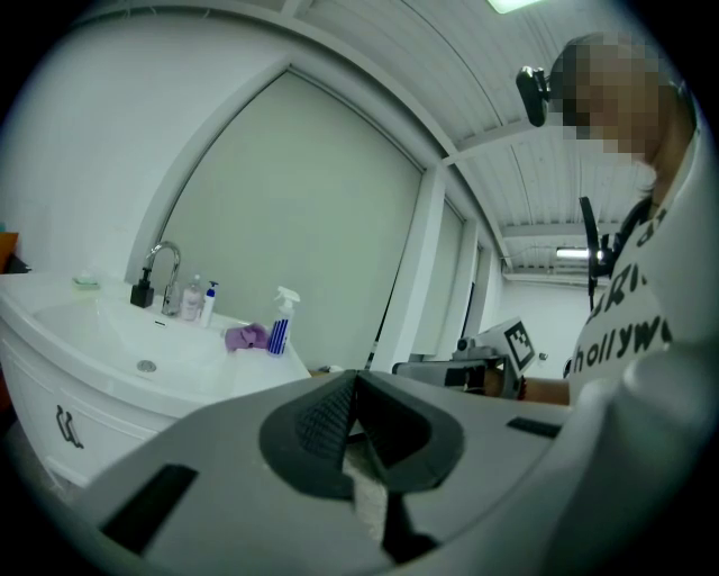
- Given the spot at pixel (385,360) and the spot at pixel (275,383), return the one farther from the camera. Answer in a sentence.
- The more distant is the spot at pixel (385,360).
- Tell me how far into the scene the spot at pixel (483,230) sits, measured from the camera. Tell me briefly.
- Depth: 205 centimeters.
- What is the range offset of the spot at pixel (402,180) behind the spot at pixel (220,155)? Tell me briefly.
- 73 centimeters.
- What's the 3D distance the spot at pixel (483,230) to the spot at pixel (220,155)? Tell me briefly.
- Roughly 295 centimeters.
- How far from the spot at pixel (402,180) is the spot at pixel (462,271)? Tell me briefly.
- About 129 centimeters, straight-line.
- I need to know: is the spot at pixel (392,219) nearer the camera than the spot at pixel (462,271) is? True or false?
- True.
